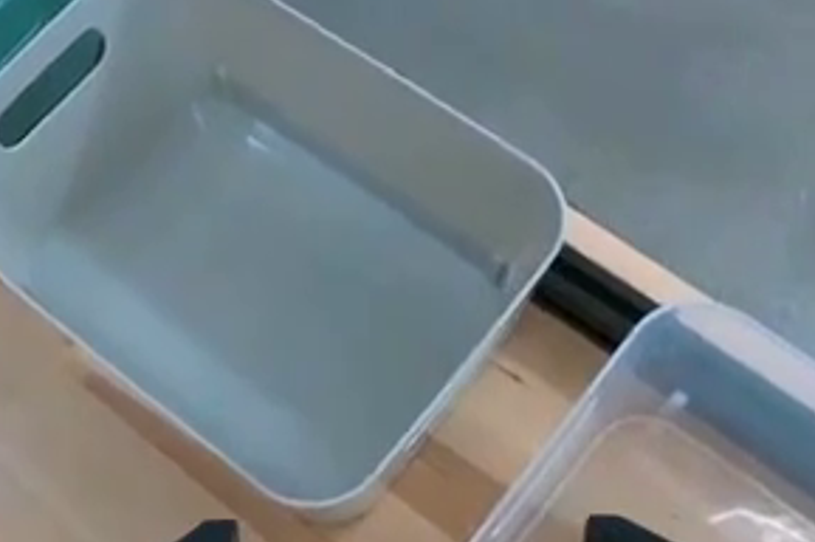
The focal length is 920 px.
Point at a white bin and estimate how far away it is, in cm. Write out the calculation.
Location: (277, 235)
Edge pixels: (114, 372), (362, 54)
Apparent size = sqrt((362 - 114)**2 + (372 - 54)**2) = 403 px
True size ~ 15.8 cm
Distance from the camera = focal length * true size / apparent size = 920 * 15.8 / 403 = 36.1 cm
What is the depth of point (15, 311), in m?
0.384
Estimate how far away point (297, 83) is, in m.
0.360
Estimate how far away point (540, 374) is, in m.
0.363
